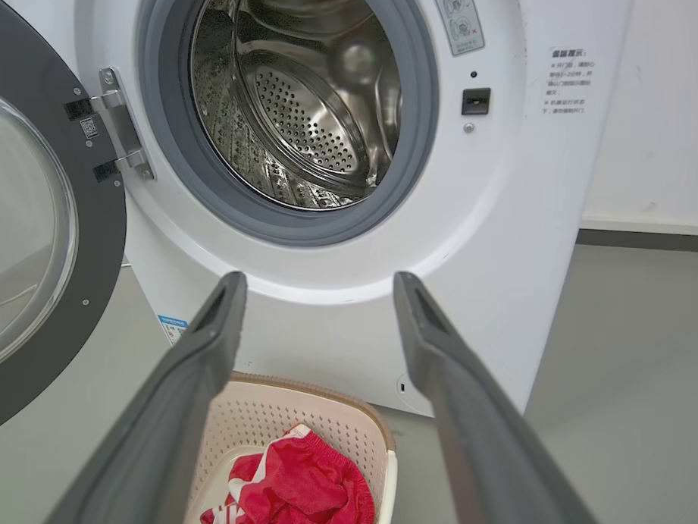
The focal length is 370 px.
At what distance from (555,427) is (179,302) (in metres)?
0.62

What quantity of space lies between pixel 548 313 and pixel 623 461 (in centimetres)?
31.0

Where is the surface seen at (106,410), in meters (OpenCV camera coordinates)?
(-0.459, 0.282, 0.665)

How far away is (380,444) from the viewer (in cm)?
45.7

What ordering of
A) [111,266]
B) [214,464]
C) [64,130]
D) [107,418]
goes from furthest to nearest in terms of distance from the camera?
[107,418], [214,464], [111,266], [64,130]

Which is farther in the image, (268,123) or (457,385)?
(268,123)

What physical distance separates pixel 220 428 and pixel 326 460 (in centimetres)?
17.2

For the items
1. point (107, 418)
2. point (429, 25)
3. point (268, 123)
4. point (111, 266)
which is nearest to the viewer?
point (429, 25)

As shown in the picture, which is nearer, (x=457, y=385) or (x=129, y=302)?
(x=457, y=385)

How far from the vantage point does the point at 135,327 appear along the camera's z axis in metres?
0.86

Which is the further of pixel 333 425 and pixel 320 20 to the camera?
pixel 320 20

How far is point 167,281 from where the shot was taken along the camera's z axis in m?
0.58

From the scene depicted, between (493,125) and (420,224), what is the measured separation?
0.12 m

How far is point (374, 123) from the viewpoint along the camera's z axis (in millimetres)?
757

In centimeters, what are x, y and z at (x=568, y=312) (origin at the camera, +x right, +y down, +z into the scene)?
(43.1, 10.1, 78.9)

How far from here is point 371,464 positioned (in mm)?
504

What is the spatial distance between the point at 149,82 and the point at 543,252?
1.522ft

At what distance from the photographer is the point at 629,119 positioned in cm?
80.3

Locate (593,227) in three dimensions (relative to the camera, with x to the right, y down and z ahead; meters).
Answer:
(0.570, -0.082, 0.938)

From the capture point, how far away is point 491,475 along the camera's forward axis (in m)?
0.06

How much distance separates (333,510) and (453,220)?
1.224ft

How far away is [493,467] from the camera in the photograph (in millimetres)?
64

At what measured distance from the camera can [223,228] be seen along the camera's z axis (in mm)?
511
